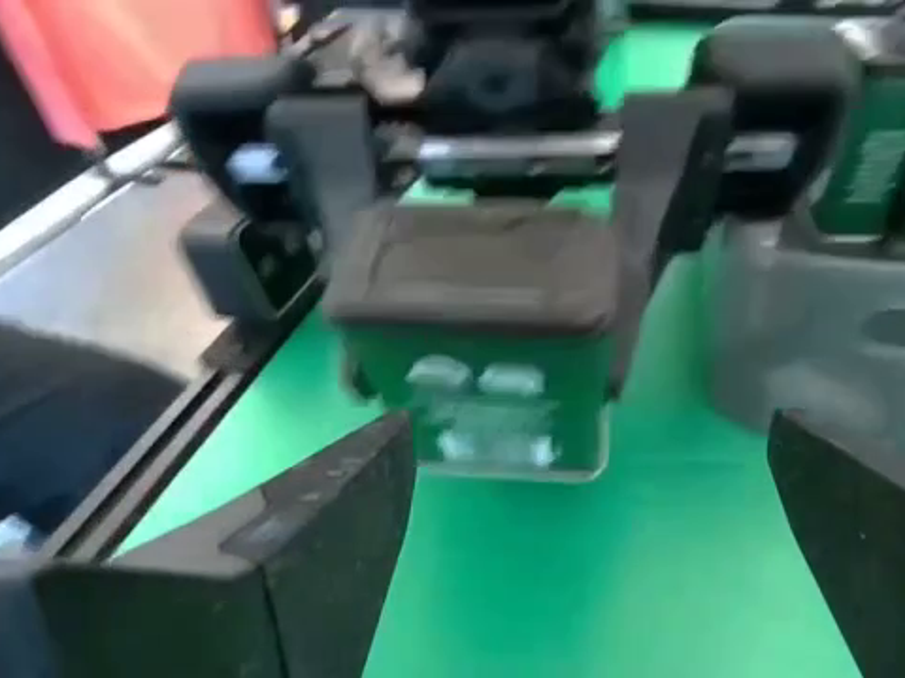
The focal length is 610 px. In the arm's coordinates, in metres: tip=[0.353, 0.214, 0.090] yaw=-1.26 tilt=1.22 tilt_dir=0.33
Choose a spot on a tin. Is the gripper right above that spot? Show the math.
Tin: pixel (477, 377)
Where the gripper would land: (586, 656)
Gap right in the image ≈ -0.022 m
Gap up in the image ≈ 0.017 m
Image right, in the arm's axes = (cos(yaw), sin(yaw)) = (cos(-1.26), sin(-1.26)) = (0.306, -0.952)
Image up, in the arm's axes = (-sin(yaw), cos(yaw)) = (0.952, 0.306)
Move = gap right × image right + gap up × image up = -0.022 × (0.306, -0.952) + 0.017 × (0.952, 0.306) = (0.009, 0.026) m
Target = tip + move = (0.353, 0.214) + (0.009, 0.026) = (0.362, 0.240) m
Distance to move = √(0.009² + 0.026²) = 0.028 m
Lined up (within 0.02 m)? 0.028 ≥ 0.02, so no
